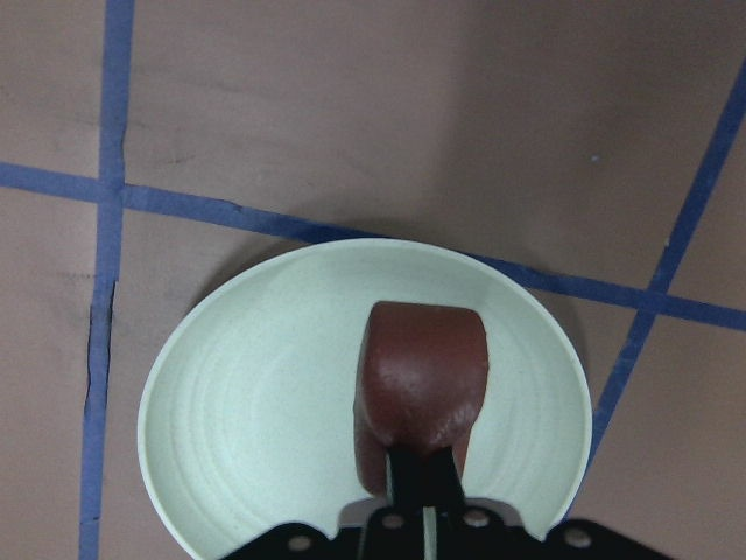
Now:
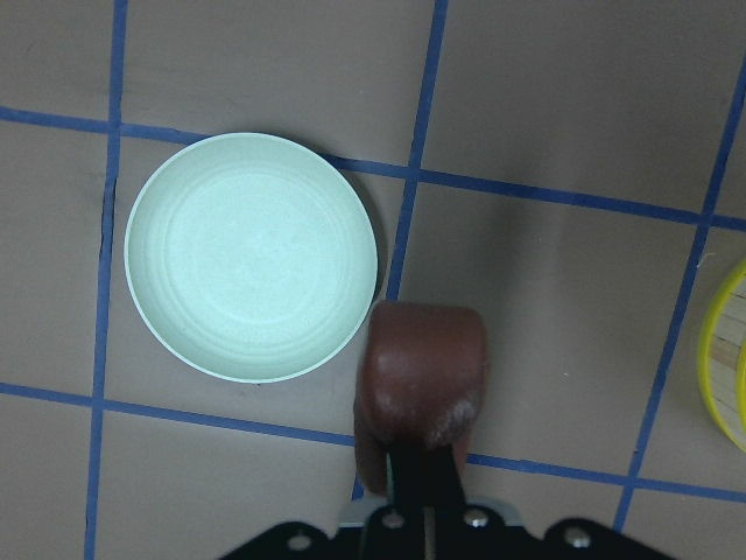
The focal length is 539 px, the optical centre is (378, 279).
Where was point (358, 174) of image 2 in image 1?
[558, 297]
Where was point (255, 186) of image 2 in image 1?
hidden
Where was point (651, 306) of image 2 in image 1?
out of view
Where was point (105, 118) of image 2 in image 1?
[92, 173]
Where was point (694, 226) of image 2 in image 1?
out of view
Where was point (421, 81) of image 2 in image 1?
[706, 146]
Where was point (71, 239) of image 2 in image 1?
[30, 381]
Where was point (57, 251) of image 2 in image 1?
[5, 399]
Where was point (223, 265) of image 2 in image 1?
[306, 432]
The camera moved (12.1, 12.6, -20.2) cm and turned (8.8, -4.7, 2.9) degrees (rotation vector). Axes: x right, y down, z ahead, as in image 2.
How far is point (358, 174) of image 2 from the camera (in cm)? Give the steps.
Same point in image 1: (558, 297)
Lens distortion: small
With the camera's turn undone = (558, 297) rotated by (-8.8, 4.7, -2.9) degrees = (615, 372)
Disparity in x = 615 − 358 = 257 px
Pixels from centre = 615 − 378 = 237 px
Depth = (focal length × move right − pixels from centre × move ahead) ÷ disparity = (539 × 12.1 − 237 × (-20.2)) ÷ 257 = (6521.9 − (-4787.4)) ÷ 257 = 11309.3 ÷ 257 = 44.0 cm
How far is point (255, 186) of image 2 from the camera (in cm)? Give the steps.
Same point in image 1: hidden, so can't triangulate
Estimated depth ≈ 43.7 cm
